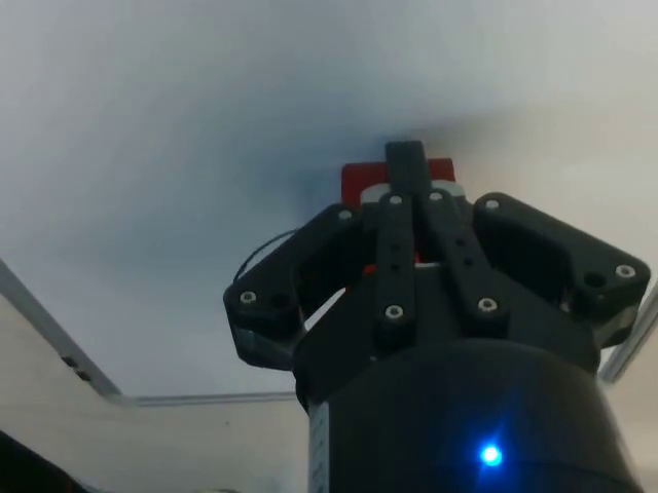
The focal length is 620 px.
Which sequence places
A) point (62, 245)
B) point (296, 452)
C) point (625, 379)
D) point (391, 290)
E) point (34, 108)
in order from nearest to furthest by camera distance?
point (391, 290) < point (34, 108) < point (62, 245) < point (625, 379) < point (296, 452)

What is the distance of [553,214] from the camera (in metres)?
0.312

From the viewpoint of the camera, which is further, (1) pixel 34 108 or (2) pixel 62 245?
(2) pixel 62 245

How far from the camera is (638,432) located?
58.0 centimetres

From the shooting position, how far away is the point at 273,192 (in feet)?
0.980

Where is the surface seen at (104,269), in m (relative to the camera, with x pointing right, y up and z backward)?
(-0.128, -0.007, -0.355)

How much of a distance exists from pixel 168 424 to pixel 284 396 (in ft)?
0.467

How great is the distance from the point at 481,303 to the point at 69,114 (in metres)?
0.201

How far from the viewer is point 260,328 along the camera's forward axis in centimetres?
15.6

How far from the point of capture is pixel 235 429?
1.936 ft

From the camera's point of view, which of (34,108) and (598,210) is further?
(598,210)

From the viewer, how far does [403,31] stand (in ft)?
0.739

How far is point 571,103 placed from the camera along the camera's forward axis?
0.253m

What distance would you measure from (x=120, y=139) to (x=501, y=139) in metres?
0.163

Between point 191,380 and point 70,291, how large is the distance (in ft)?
0.454

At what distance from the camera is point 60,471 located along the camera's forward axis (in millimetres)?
717

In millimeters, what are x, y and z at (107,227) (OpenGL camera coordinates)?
(-114, 15, -322)

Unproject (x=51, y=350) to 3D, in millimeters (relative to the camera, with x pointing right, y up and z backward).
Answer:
(-200, -67, -451)

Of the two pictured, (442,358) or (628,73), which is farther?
(628,73)

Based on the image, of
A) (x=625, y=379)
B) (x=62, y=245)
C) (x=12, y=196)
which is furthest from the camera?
(x=625, y=379)

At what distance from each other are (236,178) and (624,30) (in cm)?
16.8

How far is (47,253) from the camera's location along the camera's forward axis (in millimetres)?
342

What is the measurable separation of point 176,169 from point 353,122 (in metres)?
0.085
